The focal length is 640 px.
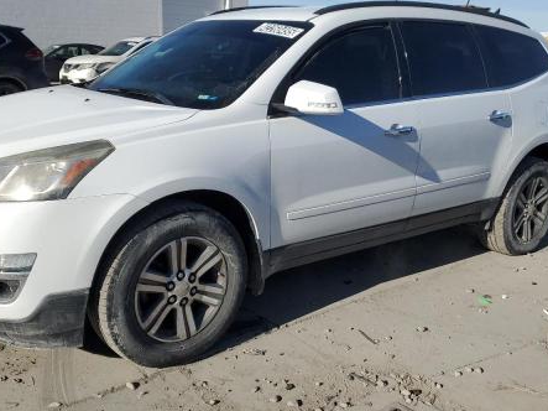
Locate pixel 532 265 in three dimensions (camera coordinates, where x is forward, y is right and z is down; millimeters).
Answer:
(4935, 1962, 455)

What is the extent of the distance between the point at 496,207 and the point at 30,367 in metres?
3.42

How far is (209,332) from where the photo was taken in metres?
3.23

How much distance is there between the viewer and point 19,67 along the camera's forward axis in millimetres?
10826

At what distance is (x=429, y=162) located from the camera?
4.09 m

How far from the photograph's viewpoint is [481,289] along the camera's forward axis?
441 cm

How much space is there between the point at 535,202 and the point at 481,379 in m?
2.28

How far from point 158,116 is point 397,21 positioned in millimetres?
1836

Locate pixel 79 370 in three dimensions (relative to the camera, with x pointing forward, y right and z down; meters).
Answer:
(3.07, -0.95, 0.81)

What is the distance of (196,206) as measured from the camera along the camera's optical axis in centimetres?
307

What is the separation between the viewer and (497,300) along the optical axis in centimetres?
424

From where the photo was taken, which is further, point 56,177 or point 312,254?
point 312,254

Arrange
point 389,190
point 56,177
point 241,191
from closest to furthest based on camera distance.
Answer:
point 56,177 → point 241,191 → point 389,190

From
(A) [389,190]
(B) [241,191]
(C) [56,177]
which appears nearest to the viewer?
(C) [56,177]

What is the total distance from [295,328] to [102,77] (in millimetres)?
2029

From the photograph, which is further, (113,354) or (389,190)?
(389,190)

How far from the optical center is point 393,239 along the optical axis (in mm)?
4153

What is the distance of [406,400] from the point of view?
2997 mm

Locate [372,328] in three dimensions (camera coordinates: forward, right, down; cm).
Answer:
(370, 57, 71)

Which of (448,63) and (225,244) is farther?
(448,63)

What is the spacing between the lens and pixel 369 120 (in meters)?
3.72

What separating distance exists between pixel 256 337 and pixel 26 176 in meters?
1.54

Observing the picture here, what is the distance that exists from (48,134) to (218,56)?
1254mm
